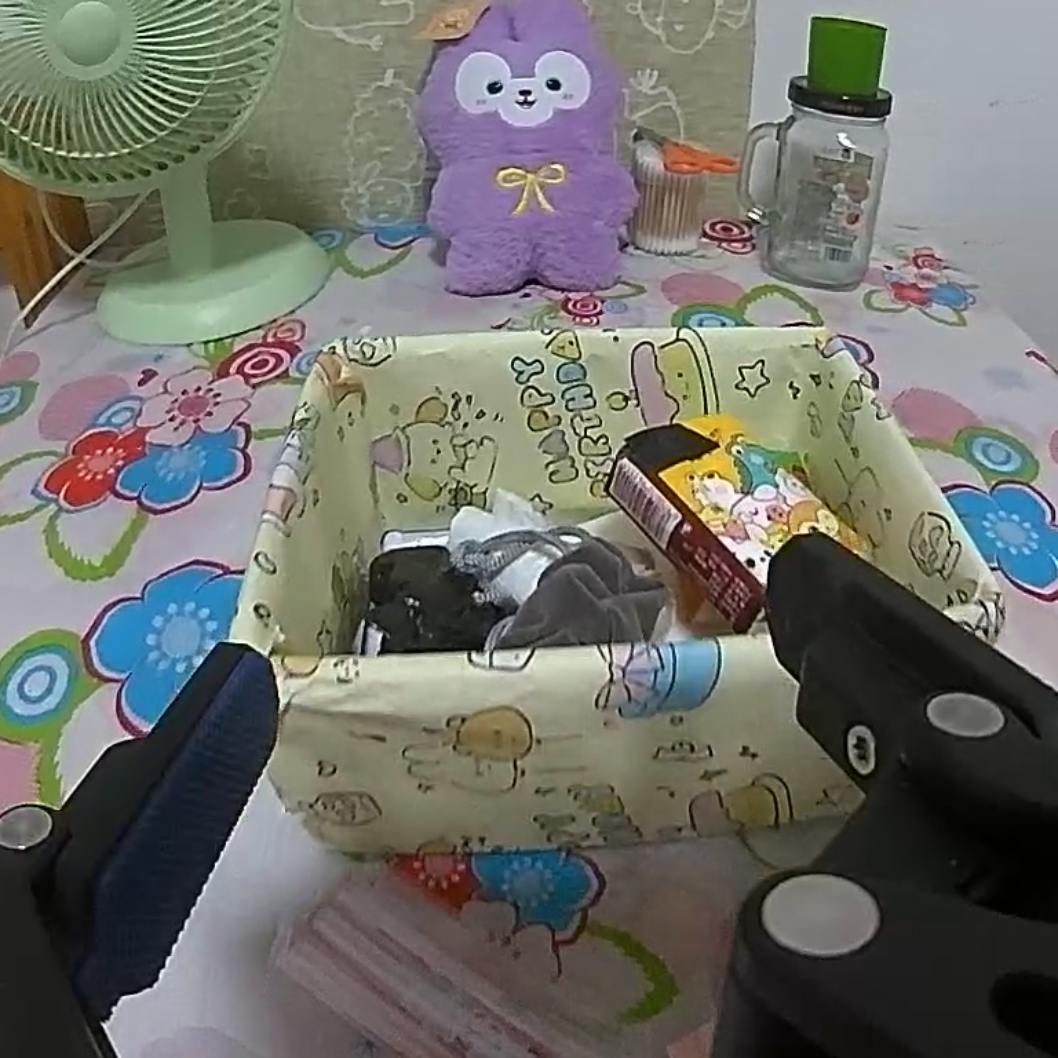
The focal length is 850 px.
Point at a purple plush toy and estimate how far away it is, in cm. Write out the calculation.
Position in the image: (536, 193)
Opposite edges: (431, 151), (615, 134)
Size in pixels = √((615 - 431)² + (151 - 134)²) = 185 px
True size ≈ 12.5 cm
Depth = focal length · true size / size in pixels = 850 · 12.5 / 185 = 57.4 cm
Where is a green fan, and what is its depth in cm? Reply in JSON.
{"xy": [108, 0], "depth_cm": 33.9}
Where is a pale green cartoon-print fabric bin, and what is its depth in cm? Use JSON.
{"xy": [575, 741], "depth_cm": 19.3}
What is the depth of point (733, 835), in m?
0.24
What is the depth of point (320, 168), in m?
0.63
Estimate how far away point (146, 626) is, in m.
0.31
